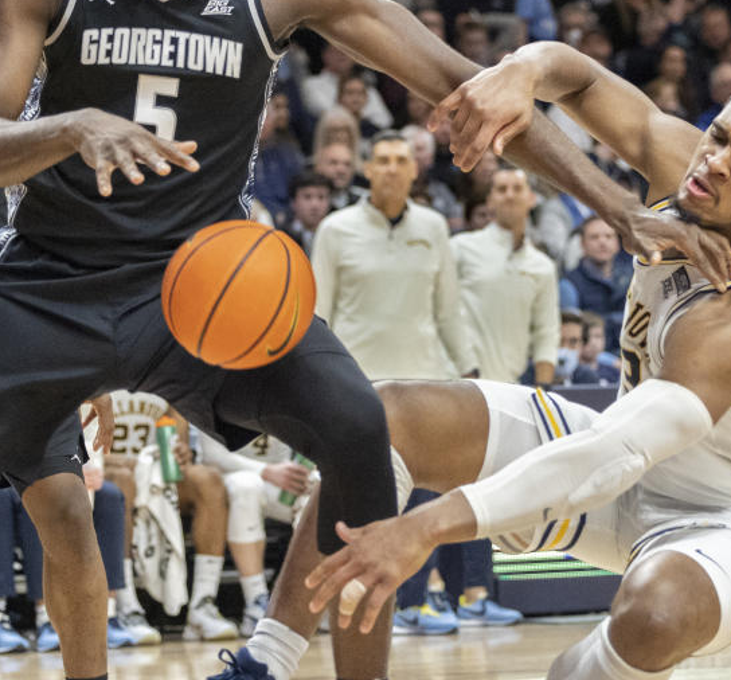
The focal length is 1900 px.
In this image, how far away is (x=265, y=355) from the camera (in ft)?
12.7

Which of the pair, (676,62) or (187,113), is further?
(676,62)

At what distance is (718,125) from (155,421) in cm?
599

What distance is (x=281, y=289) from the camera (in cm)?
386

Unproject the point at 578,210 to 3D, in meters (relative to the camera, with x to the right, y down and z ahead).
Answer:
(1.52, -0.92, 13.60)

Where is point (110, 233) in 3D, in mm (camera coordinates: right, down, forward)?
(-548, -230, 4078)

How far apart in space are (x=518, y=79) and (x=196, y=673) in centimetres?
456

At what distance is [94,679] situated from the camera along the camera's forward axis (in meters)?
5.28

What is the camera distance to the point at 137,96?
407 cm

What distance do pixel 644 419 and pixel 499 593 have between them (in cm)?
673

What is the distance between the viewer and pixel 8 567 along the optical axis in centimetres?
954

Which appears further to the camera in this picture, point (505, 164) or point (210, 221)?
point (505, 164)

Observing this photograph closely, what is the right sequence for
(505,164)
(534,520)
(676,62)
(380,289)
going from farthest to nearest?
(676,62)
(505,164)
(380,289)
(534,520)

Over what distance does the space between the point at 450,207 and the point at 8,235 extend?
29.6ft

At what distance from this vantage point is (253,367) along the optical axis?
12.9ft

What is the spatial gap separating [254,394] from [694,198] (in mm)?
1166

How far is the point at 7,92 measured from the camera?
154 inches

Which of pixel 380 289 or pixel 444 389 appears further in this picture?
pixel 380 289

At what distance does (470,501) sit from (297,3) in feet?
3.89

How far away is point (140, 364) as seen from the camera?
13.2 ft

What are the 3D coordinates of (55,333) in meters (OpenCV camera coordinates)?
(-0.65, -0.01, 3.98)

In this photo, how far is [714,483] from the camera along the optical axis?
4453 millimetres

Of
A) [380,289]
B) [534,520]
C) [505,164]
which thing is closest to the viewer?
[534,520]
